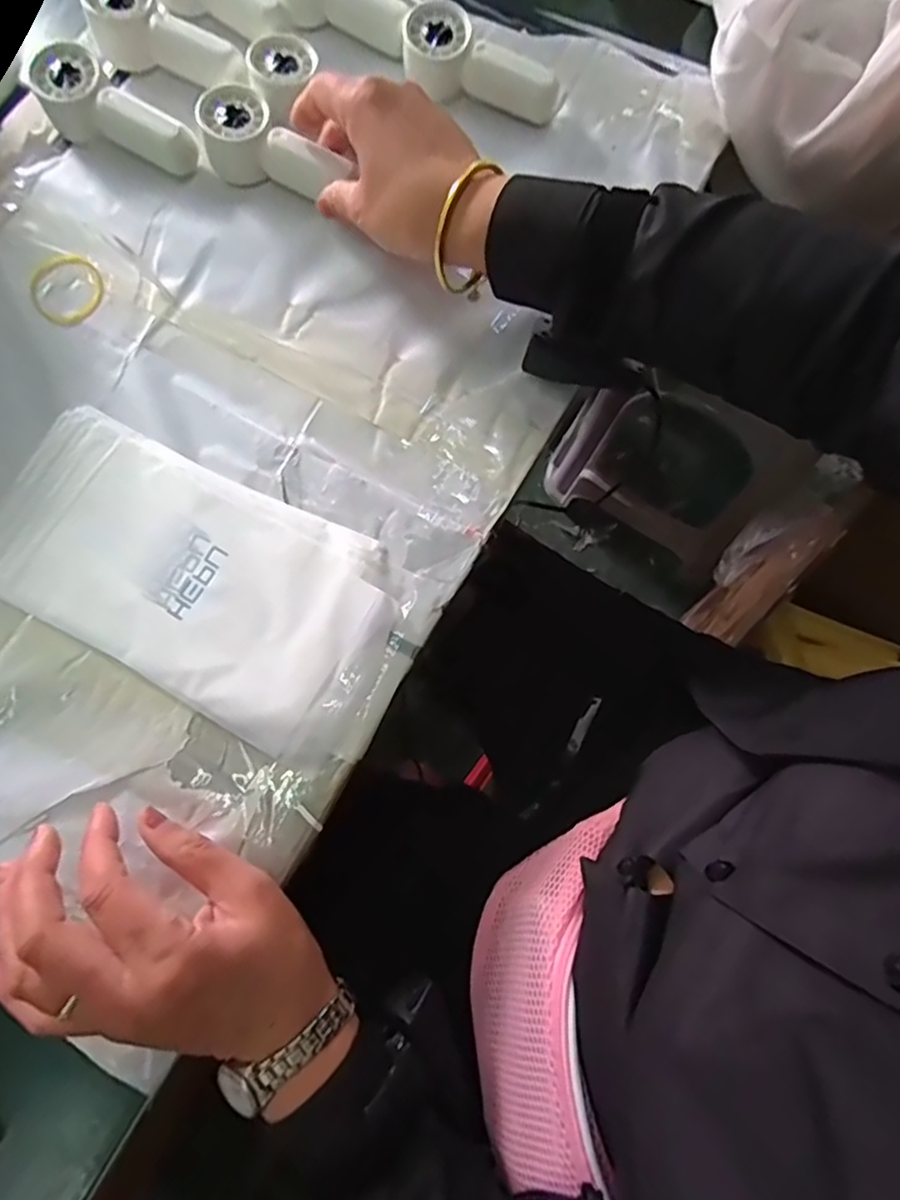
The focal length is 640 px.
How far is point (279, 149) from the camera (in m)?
0.409
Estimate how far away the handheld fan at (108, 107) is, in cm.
42.5
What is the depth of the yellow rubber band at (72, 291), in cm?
41.5
